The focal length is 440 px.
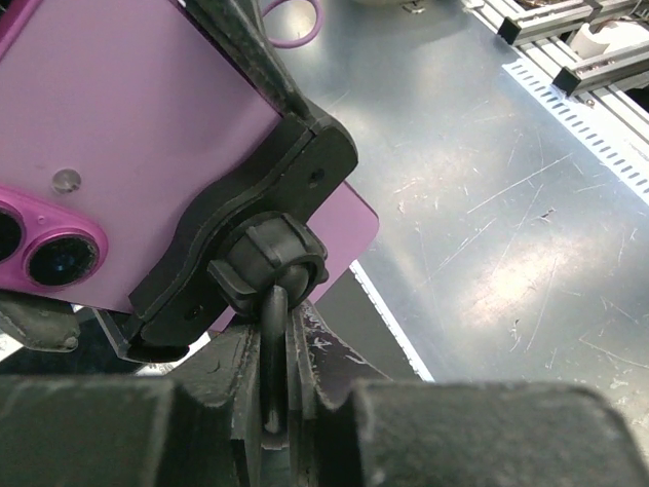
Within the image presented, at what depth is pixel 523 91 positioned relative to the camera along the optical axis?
1.912 ft

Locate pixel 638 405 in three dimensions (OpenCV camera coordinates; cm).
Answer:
(25.9, 13.5, 38.6)

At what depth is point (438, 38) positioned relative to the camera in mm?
618

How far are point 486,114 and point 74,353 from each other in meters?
0.509

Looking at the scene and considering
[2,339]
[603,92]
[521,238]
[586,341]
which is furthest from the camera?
[603,92]

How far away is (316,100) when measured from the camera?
51.8cm

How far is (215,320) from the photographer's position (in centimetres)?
12.0

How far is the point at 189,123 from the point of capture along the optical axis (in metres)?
0.093

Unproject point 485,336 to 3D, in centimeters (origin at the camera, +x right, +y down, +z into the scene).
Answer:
(13.9, 8.1, 39.5)

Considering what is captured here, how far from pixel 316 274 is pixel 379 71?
50.8cm

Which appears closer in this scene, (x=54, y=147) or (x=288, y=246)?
(x=54, y=147)

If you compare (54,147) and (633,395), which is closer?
(54,147)

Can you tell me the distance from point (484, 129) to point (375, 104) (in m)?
0.131

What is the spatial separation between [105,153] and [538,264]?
440mm

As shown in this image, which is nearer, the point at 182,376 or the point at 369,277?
the point at 182,376

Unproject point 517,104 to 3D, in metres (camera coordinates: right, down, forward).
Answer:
(0.237, -0.172, 0.568)

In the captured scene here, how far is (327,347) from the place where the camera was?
94 mm

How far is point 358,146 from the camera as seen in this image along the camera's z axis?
0.490 meters

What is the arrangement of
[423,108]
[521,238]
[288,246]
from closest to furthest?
[288,246] < [521,238] < [423,108]

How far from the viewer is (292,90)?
0.097 m

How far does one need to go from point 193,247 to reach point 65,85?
0.043m

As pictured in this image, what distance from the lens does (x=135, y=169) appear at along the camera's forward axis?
9.1cm
